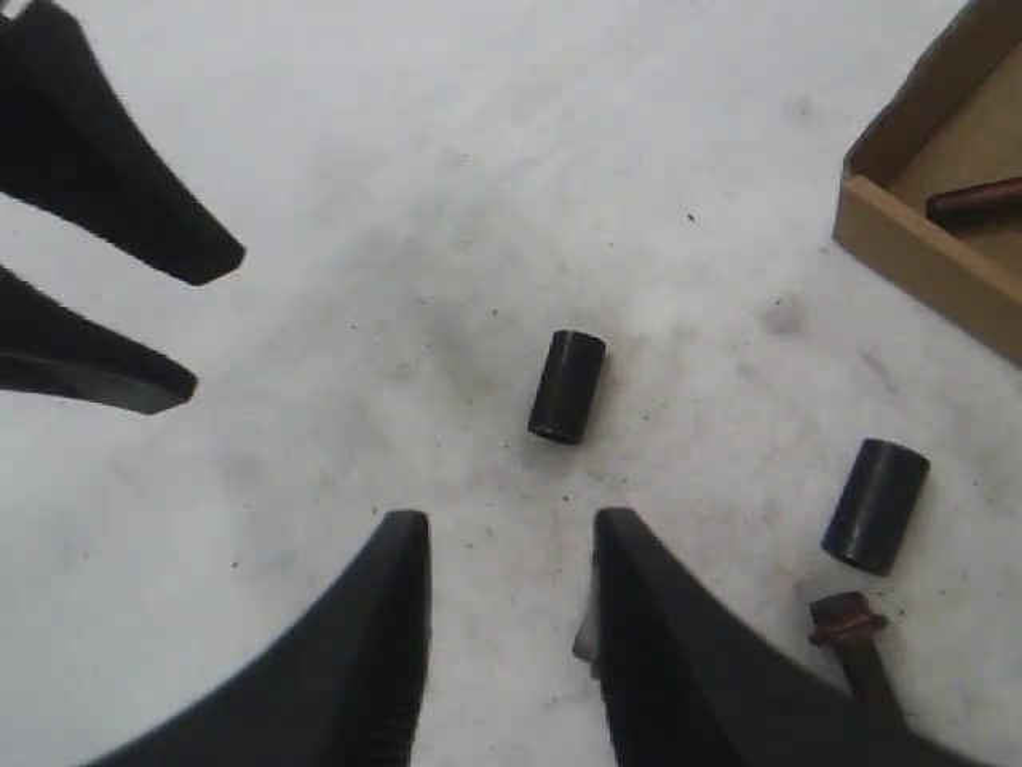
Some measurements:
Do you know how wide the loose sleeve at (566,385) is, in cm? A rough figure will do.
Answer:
around 2 cm
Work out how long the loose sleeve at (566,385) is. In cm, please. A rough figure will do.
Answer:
around 4 cm
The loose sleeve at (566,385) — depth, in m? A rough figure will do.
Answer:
around 0.24 m
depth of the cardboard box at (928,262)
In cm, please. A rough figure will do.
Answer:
around 22 cm
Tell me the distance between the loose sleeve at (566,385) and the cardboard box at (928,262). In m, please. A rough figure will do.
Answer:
around 0.11 m
